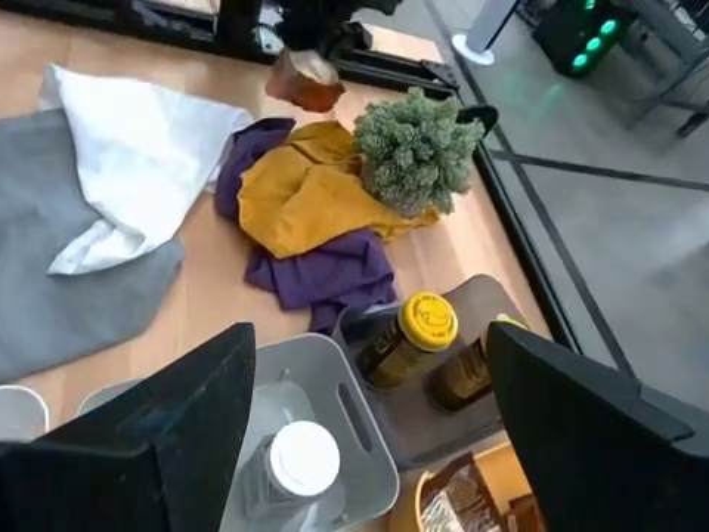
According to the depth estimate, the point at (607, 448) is 0.07 m from the camera.
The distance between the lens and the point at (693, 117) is 4.22 m.
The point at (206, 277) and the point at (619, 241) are 2.93 m apart.
